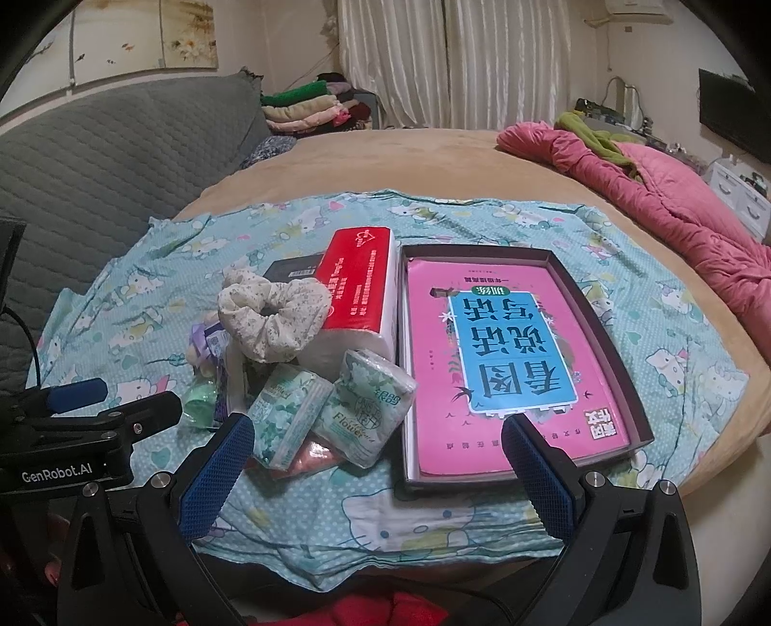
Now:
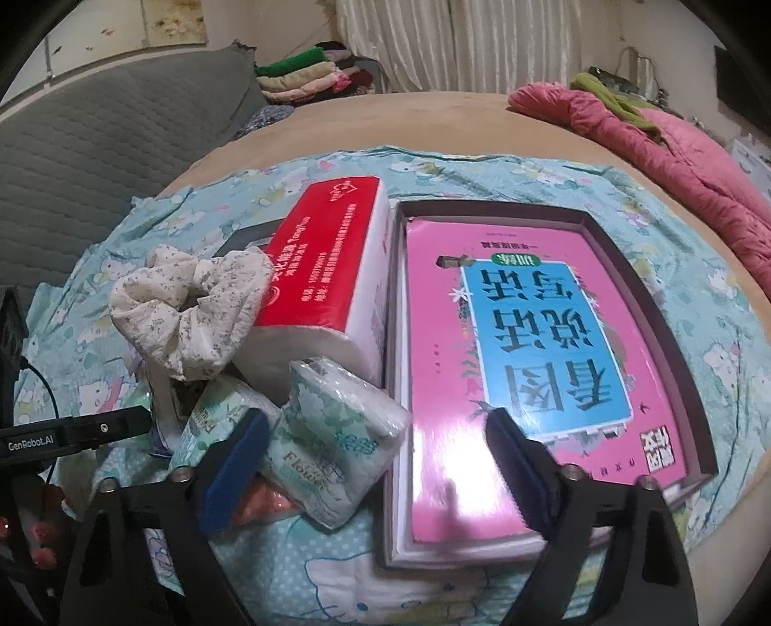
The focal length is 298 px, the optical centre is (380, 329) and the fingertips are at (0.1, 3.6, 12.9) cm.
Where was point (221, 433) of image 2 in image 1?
[296, 398]
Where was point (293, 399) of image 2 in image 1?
[345, 375]
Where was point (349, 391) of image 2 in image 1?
[383, 365]
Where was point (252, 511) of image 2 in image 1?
[303, 463]
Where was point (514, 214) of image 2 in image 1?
[492, 254]
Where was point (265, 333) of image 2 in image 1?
[326, 334]
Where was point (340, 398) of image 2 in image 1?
[379, 369]
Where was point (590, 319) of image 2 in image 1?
[545, 333]
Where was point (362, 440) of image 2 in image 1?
[391, 395]
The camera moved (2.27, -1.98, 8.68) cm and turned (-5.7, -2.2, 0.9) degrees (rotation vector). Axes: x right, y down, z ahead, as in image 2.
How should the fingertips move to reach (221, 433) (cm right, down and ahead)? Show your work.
Match in image 1: (296, 398)
Lens distortion: too large to triangulate
Depth: about 11.7 cm
Right of the camera: about -7.3 cm
Down from the camera: about 4.7 cm
Offset = (right, down, depth) - fingertips = (-7.3, 4.7, 11.7) - (0.1, 3.6, 12.9) = (-7.4, 1.1, -1.2) cm
Between the fingers? no
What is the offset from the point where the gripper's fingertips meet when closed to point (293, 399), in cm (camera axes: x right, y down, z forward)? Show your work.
Match in image 1: (345, 375)
Lens distortion: too large to triangulate
Depth: about 12.7 cm
Right of the camera: about -3.9 cm
Down from the camera: about 3.1 cm
Offset = (right, down, depth) - fingertips = (-3.9, 3.1, 12.7) - (0.1, 3.6, 12.9) = (-4.0, -0.5, -0.2) cm
Between the fingers? maybe
